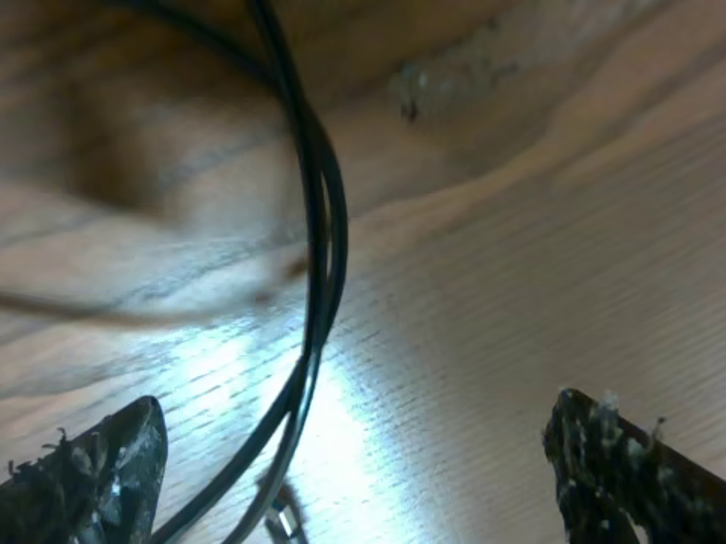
**What's the range from the camera to the surface at (357, 260)? (in centimetres)**
Approximately 14.8 cm.

**Which is the more faraway one, the surface at (177, 490) or the surface at (118, 209)?**
I'd go with the surface at (177, 490).

**Quick check: how far is the surface at (177, 490) from the surface at (27, 445)? (in centimetres)**
It's about 4.8 cm.

**What distance is the surface at (233, 516) from the camera at? (in centimetres)**
17.1 cm from the camera.

**What's the distance from my viewpoint to the surface at (27, 445)? (in centimetres)**
14.3 cm from the camera.

